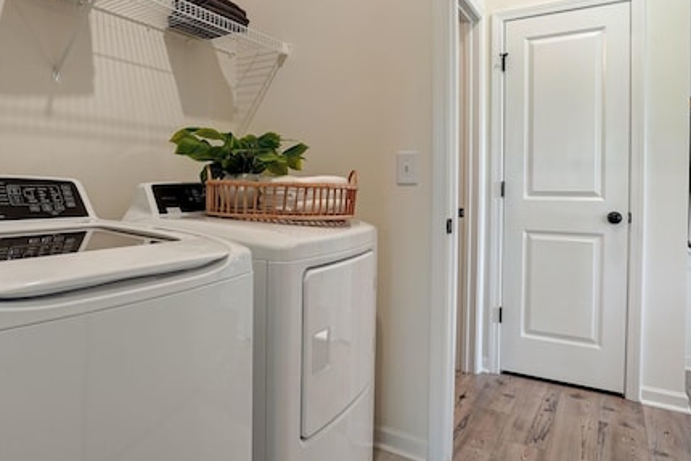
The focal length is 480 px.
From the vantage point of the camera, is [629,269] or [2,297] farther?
[629,269]

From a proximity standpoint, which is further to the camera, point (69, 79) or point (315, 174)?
point (315, 174)

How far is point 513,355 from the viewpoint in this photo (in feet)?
9.43

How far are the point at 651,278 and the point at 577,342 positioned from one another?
0.48m

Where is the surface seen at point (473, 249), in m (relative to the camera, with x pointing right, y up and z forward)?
(0.69, -0.10, 2.77)

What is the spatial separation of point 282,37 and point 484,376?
2109 millimetres

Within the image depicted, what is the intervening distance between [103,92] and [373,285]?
1149 millimetres

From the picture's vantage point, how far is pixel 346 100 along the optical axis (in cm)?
194

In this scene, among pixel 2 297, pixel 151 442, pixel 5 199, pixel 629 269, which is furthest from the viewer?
pixel 629 269

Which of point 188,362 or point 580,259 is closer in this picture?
point 188,362

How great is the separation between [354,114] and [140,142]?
85cm

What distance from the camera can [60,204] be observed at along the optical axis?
1.25 m

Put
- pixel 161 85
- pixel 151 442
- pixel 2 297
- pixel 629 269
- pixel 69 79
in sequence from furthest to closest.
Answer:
pixel 629 269, pixel 161 85, pixel 69 79, pixel 151 442, pixel 2 297

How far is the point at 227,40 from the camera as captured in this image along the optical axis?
6.76ft

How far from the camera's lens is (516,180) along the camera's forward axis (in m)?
2.79

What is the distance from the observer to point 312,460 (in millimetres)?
1324

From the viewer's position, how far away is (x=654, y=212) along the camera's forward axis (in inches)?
99.4

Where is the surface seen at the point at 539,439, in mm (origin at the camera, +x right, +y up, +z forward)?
(777, -848, 2161)

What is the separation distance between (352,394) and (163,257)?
0.90 meters

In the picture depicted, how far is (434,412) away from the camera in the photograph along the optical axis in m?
1.85

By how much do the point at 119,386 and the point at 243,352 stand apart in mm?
301

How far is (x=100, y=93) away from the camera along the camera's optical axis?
155cm

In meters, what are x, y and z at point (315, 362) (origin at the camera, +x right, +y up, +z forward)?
(-0.08, -0.34, 1.29)
